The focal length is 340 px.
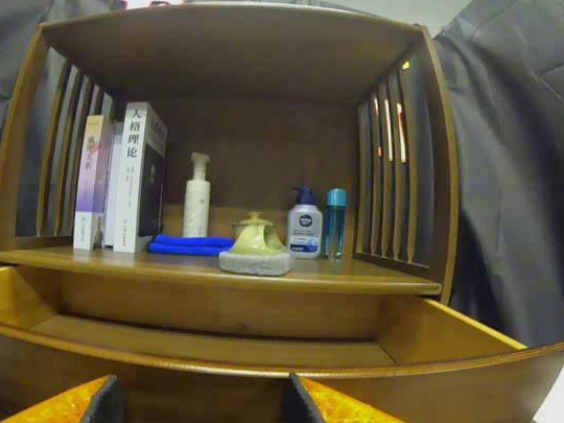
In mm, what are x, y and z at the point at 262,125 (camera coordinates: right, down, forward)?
(-35, -210, 713)

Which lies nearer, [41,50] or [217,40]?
[41,50]

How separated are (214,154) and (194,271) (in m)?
0.413

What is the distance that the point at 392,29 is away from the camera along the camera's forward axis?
406 mm

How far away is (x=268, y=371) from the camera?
5.36 inches

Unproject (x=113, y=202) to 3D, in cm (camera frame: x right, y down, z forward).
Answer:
(-26.4, -2.2, 49.4)

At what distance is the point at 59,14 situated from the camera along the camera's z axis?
98.9 centimetres

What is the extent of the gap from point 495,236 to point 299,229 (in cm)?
73.0

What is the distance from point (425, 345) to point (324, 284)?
14.2 cm

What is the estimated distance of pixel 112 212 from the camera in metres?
0.498

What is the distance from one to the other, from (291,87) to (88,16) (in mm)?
404

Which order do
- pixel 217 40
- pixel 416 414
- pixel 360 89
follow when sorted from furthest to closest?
pixel 360 89 > pixel 217 40 > pixel 416 414

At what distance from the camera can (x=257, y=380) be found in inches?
5.25

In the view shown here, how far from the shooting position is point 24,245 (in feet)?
1.215

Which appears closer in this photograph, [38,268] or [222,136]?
[38,268]

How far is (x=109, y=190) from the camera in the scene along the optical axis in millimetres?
498

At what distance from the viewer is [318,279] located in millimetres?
354

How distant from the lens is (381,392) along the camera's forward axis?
0.141 metres

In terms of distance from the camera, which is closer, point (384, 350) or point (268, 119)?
point (384, 350)

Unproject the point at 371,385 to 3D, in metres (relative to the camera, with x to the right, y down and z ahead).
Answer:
(0.047, 0.093, 0.141)

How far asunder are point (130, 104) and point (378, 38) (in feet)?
1.331

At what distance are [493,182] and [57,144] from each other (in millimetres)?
1213

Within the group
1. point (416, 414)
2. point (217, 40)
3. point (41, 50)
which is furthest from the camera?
point (217, 40)
